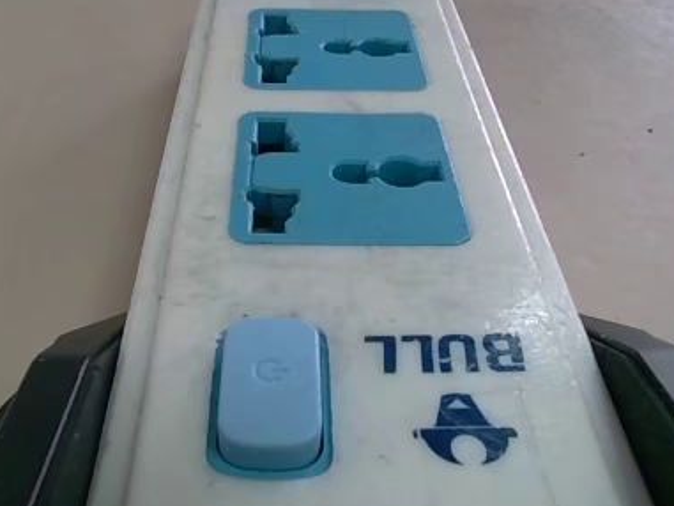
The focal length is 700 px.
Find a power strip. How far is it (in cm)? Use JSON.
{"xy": [365, 471], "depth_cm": 7.0}
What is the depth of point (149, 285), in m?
0.092
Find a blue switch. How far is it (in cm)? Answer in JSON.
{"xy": [269, 406], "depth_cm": 7.2}
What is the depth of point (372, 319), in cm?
8.4
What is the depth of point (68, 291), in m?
0.139
